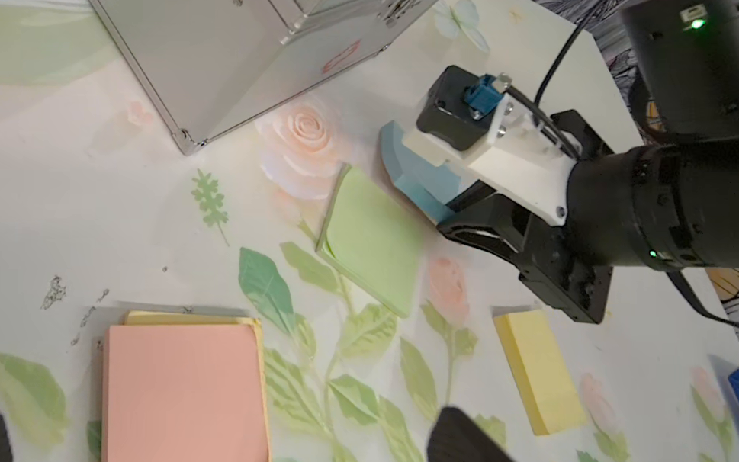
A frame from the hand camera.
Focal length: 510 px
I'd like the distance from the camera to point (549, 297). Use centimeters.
34.3 centimeters

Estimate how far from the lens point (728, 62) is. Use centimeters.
24.8 centimeters

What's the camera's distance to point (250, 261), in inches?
12.2 inches

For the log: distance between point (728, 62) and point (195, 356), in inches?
10.0 inches

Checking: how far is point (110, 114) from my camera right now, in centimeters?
27.5 centimeters

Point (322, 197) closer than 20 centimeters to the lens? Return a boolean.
false

